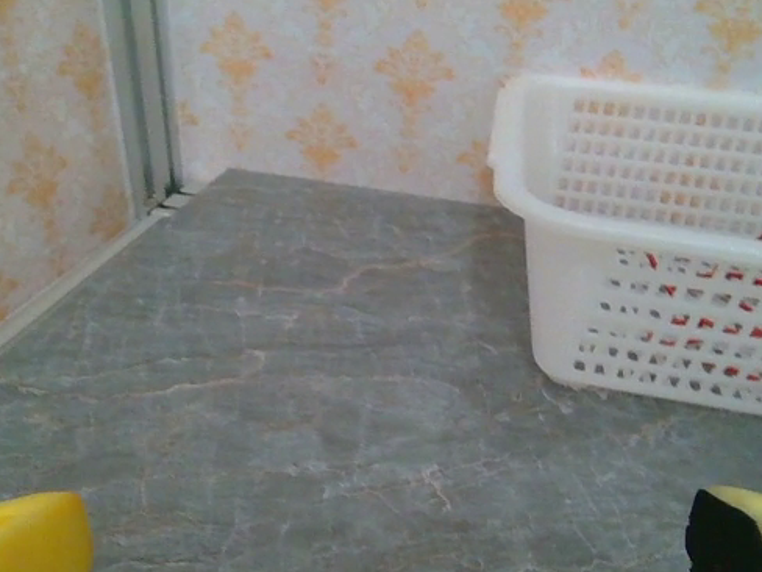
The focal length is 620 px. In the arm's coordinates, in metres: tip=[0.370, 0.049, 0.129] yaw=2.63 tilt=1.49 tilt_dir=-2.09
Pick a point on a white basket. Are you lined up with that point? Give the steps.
White basket: at (694, 318)
Where the gripper would land if lowered vertically: below the picture
Offset right in the picture ≈ 0.132 m
Offset up in the picture ≈ 0.149 m
Picture right, in the arm's axes = (cos(yaw), sin(yaw)) = (cos(2.63), sin(2.63)) = (-0.872, 0.490)
Picture up, in the arm's axes = (-sin(yaw), cos(yaw)) = (-0.490, -0.872)
Move = offset right × picture right + offset up × picture up = 0.132 × (-0.872, 0.490) + 0.149 × (-0.490, -0.872) = (-0.188, -0.065) m
Goal = tip + move = (0.370, 0.049) + (-0.188, -0.065) = (0.182, -0.016) m
Distance to move = √((-0.188)² + (-0.065)²) = 0.199 m
Lined up (within 0.02 m)? 0.199 ≥ 0.02, so no
